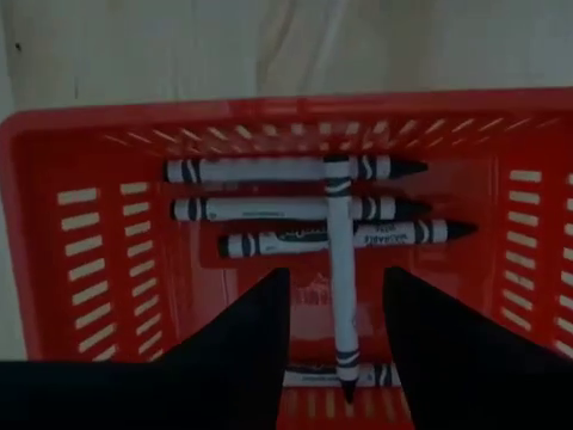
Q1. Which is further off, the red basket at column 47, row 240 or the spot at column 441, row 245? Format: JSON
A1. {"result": "spot at column 441, row 245"}

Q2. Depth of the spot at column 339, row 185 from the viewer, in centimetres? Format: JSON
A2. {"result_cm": 12.6}

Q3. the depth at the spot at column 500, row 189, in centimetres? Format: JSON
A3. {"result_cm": 13.2}

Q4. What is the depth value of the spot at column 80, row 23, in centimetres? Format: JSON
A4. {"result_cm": 13.5}

